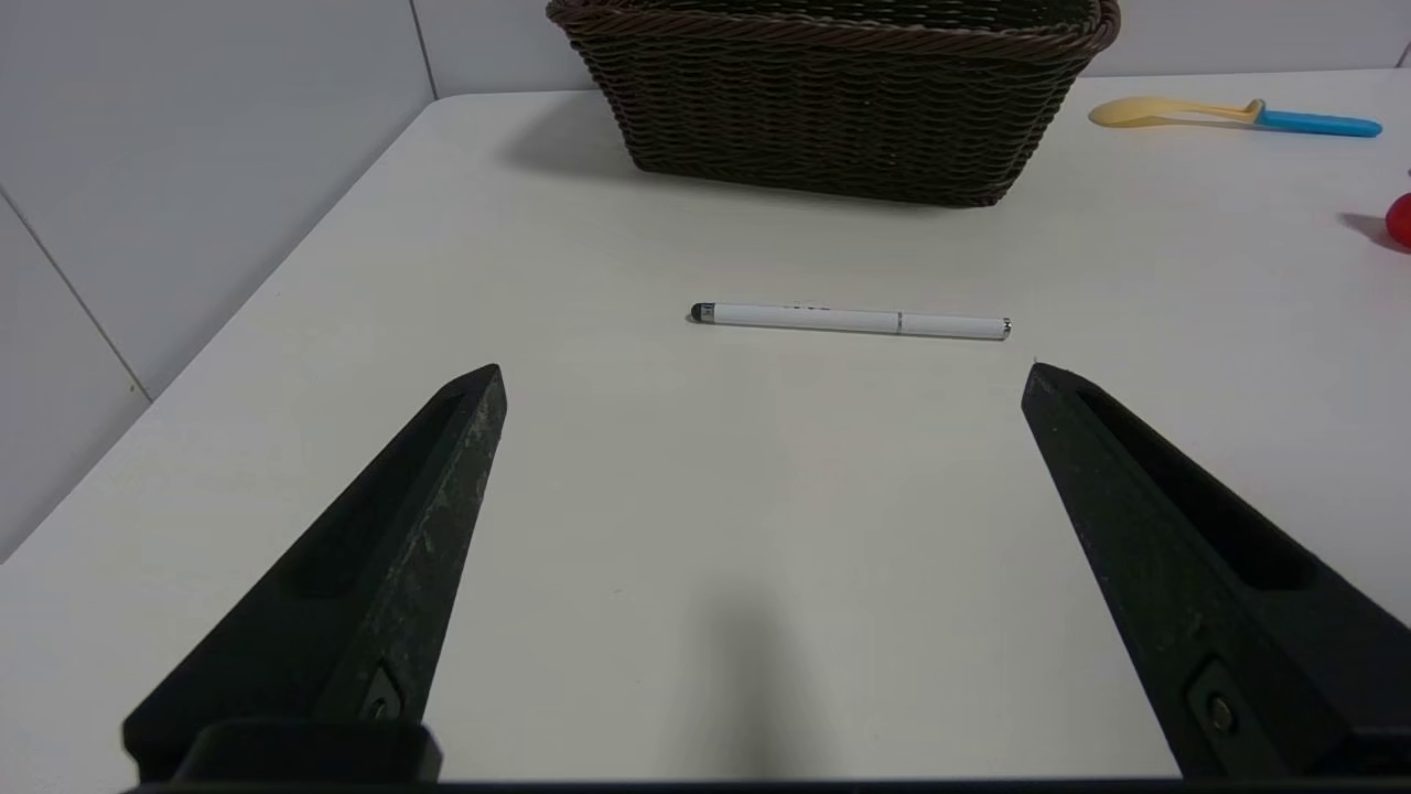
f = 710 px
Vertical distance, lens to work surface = 21.8 centimeters
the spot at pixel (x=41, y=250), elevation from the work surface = 7.1 centimeters
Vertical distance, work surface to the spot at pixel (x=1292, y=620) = 15.2 centimeters
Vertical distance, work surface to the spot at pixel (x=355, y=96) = 3.8 centimeters
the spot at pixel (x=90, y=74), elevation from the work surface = 11.7 centimeters
